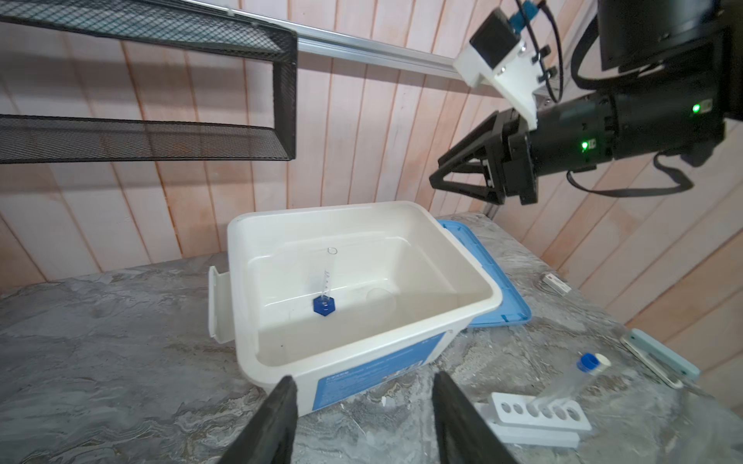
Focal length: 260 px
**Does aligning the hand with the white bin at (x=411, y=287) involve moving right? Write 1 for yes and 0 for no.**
1

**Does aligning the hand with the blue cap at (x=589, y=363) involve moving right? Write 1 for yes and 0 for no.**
1

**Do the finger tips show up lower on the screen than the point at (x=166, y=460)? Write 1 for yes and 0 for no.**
0.

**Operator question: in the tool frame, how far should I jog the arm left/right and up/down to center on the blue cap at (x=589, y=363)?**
Right: 26.6 centimetres; down: 16.8 centimetres.

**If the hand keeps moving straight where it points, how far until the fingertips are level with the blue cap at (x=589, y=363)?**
14.5 centimetres.

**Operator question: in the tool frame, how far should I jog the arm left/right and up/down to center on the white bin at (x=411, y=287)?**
Right: 9.9 centimetres; down: 22.1 centimetres.

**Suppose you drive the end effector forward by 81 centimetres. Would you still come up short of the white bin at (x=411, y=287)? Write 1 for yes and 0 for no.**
0

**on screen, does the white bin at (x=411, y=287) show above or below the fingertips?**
Above.

